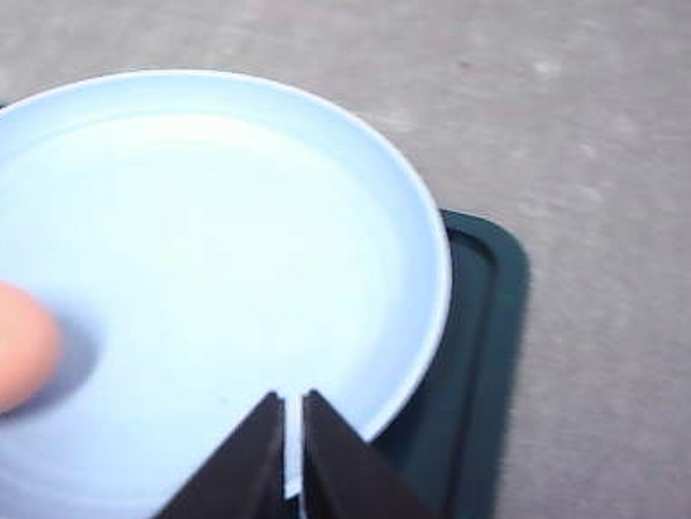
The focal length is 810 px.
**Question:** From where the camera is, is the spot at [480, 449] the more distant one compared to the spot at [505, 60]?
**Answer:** no

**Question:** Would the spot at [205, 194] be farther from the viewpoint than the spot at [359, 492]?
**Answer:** yes

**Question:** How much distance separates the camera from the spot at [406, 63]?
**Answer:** about 40.1 cm

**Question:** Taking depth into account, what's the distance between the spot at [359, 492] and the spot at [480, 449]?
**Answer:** about 17.1 cm

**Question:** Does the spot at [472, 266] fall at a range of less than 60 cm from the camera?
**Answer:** yes

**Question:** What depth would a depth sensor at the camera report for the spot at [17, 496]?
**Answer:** about 22.8 cm

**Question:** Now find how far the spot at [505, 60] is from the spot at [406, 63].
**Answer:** about 5.0 cm

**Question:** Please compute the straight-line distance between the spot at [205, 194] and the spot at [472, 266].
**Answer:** about 10.6 cm

